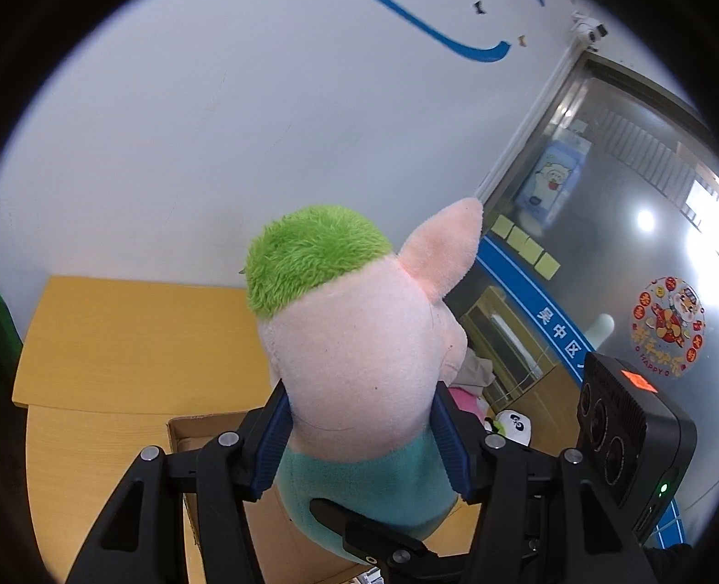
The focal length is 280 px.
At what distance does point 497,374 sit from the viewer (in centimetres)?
93.7

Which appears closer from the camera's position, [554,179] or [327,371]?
[327,371]

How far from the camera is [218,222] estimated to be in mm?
618

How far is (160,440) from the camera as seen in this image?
1.238 ft

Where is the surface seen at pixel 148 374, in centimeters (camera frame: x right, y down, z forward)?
(-45.5, 17.1, 46.1)

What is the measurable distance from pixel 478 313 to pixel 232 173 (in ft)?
3.117

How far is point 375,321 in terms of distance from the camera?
0.303 feet

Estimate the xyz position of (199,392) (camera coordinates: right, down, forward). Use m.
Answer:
(-0.343, 0.211, 0.503)

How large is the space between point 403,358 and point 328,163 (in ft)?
2.070

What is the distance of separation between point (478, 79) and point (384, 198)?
1.502ft

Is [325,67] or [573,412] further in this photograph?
[573,412]

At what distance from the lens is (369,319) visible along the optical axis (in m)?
0.092

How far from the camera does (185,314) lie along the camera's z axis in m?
0.634

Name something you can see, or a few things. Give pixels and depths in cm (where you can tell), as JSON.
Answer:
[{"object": "pink plush pig", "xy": [360, 359], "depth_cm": 8.9}, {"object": "glass door", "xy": [635, 222]}]

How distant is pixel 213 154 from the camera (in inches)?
19.34

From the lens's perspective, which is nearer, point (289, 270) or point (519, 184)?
point (289, 270)

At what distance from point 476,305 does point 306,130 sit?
0.848m

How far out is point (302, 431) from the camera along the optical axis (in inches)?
3.77
